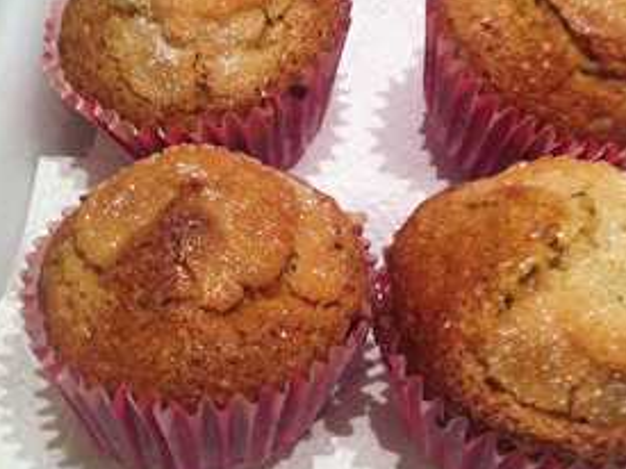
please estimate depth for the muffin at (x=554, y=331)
38.9 cm.
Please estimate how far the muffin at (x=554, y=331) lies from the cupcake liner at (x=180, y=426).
7.9 cm.
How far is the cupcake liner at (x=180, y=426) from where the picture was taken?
39.3 cm.
